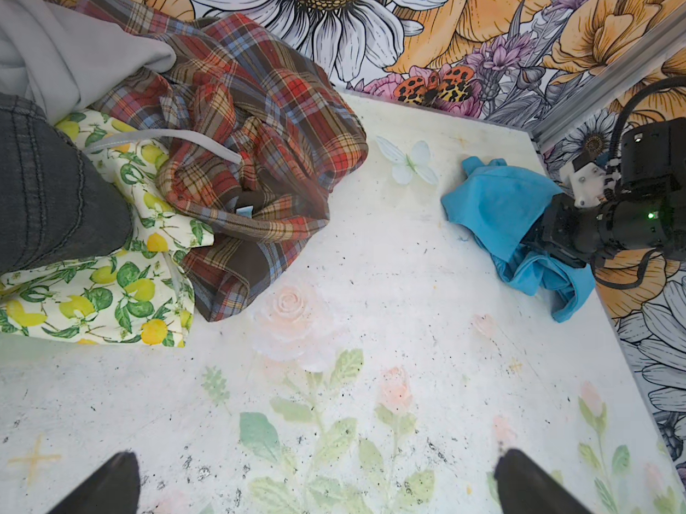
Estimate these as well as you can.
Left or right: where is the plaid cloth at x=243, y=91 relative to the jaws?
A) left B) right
A)
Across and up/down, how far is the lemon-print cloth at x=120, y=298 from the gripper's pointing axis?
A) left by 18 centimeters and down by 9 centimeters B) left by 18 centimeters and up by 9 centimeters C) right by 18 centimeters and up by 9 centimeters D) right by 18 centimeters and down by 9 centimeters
A)
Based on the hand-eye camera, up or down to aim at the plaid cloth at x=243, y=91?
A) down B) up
B)
